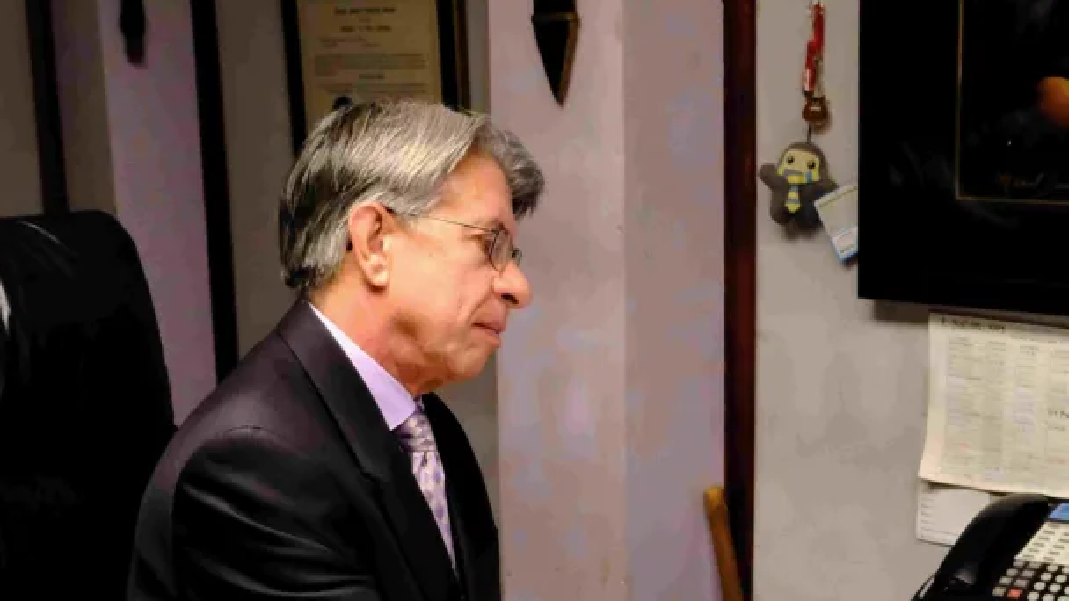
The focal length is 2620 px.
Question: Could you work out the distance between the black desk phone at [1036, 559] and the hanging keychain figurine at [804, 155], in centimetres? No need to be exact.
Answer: 51 cm.

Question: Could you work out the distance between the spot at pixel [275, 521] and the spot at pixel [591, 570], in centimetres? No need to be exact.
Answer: 89 cm.

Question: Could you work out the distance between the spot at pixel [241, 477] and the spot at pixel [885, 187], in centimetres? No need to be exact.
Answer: 89 cm.

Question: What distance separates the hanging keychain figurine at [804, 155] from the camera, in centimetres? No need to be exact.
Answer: 255 cm.

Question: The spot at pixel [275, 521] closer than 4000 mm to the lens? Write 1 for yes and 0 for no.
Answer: 1

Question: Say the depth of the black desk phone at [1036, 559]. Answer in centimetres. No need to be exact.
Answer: 228 cm.

